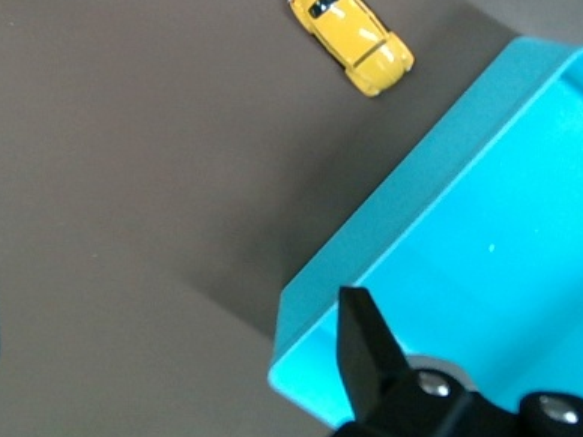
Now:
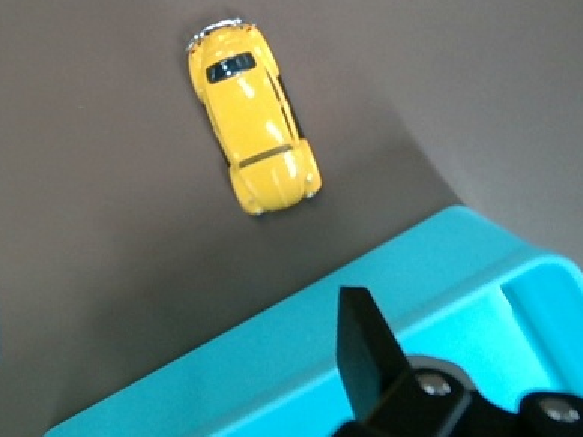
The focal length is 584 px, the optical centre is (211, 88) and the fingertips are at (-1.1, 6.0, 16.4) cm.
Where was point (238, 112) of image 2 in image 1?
[340, 31]
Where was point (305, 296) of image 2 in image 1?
[429, 138]
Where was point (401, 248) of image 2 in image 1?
[485, 82]
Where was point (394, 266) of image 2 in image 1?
[483, 96]
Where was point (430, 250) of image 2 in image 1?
[504, 76]
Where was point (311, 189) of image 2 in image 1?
[408, 64]
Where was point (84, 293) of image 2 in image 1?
[273, 193]
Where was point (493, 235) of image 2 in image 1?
[543, 49]
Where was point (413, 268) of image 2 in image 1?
[496, 92]
